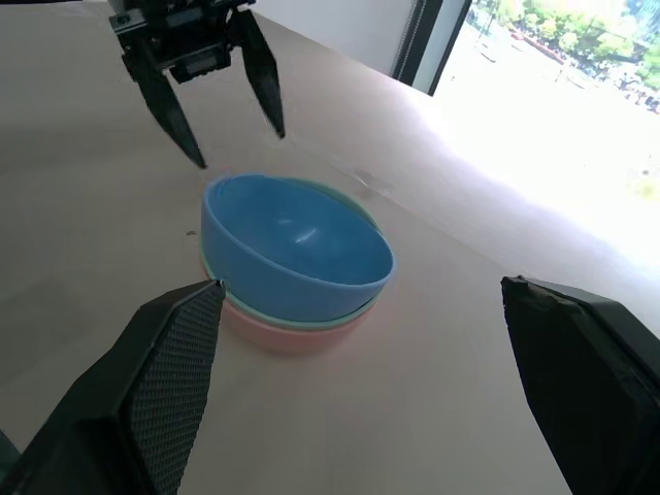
1. Give me the range from the camera to the green bowl at column 347, row 319. Reply in plain English.
Close to 26.1 centimetres.
2. Which sits further from the lens, the pink bowl at column 284, row 335 or the blue bowl at column 294, row 244? Reply in plain English.
The blue bowl lies farther out.
3. From where this photo was taken, how far away is point column 349, row 210? Reply in plain English.
Somewhere near 32.1 centimetres.
4. depth of point column 275, row 96
Reply in plain English.
Roughly 26.2 centimetres.
